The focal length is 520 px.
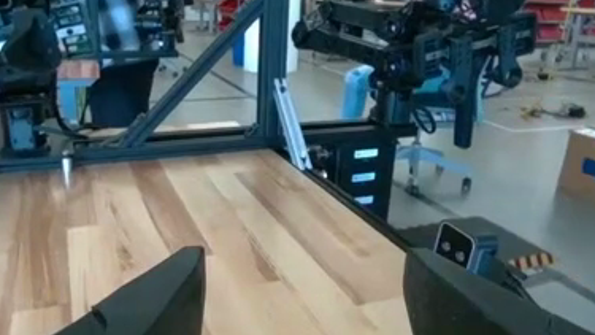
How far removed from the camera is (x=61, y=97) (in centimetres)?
70.0

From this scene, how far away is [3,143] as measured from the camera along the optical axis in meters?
0.698

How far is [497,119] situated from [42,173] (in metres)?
4.508

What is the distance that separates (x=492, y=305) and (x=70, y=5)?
56.1cm

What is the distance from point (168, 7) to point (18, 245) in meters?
1.571

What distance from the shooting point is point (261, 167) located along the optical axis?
0.745 metres

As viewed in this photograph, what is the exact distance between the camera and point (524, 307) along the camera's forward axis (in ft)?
0.261

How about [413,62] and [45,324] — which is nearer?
[45,324]

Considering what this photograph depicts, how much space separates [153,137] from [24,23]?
0.298 metres

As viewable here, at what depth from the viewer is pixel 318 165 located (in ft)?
2.896

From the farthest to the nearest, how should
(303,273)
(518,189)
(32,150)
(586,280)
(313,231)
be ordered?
(518,189), (586,280), (32,150), (313,231), (303,273)

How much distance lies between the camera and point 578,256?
2433mm

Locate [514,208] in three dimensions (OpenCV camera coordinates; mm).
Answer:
(1200, 231, 2913)

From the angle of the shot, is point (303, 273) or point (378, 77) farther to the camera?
point (378, 77)

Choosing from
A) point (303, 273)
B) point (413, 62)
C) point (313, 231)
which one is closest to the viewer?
point (303, 273)

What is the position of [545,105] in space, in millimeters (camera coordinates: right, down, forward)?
(2125, -531, 4564)

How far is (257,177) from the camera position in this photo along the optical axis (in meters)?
0.708

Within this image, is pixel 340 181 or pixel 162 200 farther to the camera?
pixel 340 181

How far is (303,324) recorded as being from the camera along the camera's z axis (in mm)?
402

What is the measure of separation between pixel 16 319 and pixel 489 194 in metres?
3.026

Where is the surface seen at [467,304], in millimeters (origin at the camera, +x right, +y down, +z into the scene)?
(27, 22, 82)

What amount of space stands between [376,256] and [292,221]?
110 mm

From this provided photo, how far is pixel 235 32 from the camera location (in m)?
0.760
